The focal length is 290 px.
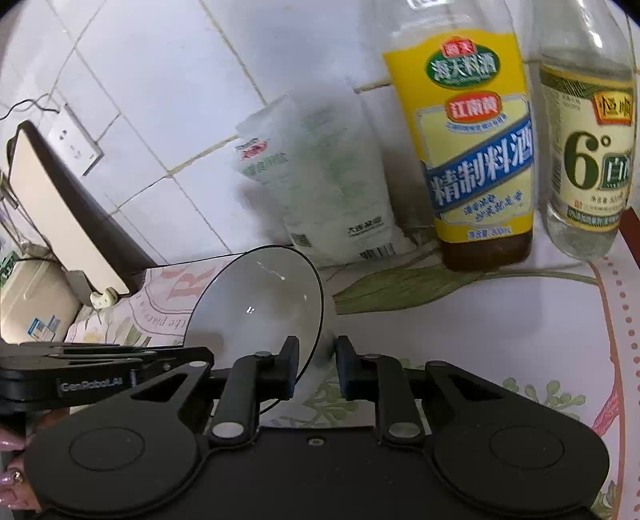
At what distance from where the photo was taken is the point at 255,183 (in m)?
0.28

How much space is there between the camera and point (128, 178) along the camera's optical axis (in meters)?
0.31

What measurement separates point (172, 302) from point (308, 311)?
0.27m

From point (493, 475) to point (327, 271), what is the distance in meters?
0.23

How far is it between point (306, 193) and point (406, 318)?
0.381 ft

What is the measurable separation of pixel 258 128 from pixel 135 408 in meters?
0.20

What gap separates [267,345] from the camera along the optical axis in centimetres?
18.6

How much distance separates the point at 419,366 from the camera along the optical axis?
17.6 centimetres

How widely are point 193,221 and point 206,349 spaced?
22.0 centimetres

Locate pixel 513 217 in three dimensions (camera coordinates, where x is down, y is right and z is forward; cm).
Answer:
(-3.8, 12.5, 15.5)

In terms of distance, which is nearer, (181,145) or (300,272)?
(300,272)

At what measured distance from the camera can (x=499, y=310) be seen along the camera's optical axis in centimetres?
17.1

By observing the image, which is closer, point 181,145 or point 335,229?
point 335,229

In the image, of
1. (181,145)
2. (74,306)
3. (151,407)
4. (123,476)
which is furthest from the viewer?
(74,306)

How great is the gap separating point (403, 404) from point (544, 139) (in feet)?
0.69

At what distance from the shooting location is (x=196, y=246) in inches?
15.23

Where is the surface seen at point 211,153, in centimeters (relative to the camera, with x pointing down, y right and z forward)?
(-11.8, -10.0, 25.7)

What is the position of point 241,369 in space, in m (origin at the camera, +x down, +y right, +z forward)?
(0.028, -0.022, 0.086)

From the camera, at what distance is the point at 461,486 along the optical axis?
0.123ft

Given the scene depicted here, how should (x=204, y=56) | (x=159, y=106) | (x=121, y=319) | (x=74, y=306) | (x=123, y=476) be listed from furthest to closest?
(x=74, y=306)
(x=121, y=319)
(x=159, y=106)
(x=204, y=56)
(x=123, y=476)

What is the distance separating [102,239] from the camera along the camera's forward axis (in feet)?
1.28

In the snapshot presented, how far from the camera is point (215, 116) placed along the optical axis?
0.22 meters

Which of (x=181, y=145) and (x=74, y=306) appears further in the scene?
(x=74, y=306)
